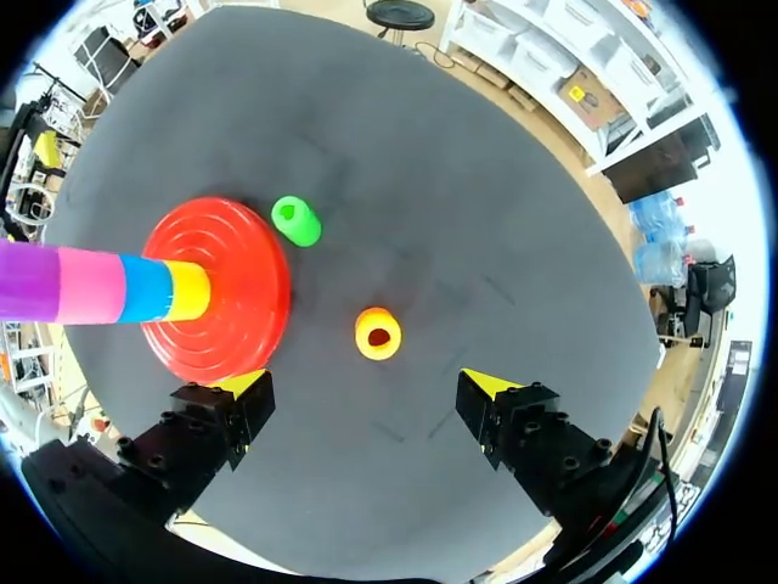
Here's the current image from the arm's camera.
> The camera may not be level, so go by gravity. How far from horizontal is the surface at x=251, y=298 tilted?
Around 4 degrees
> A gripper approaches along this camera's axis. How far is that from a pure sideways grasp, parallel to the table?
Around 86 degrees
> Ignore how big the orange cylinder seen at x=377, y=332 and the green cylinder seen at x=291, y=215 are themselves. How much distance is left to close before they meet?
Around 0.067 meters
